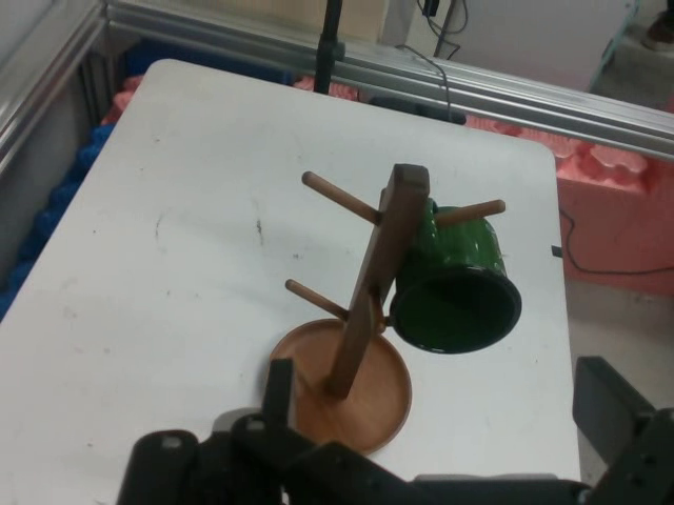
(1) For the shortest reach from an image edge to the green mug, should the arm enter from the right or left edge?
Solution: right
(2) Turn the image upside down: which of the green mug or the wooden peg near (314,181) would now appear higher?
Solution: the green mug
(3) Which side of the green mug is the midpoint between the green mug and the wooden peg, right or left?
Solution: left
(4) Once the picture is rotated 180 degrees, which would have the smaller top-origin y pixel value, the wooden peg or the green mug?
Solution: the green mug
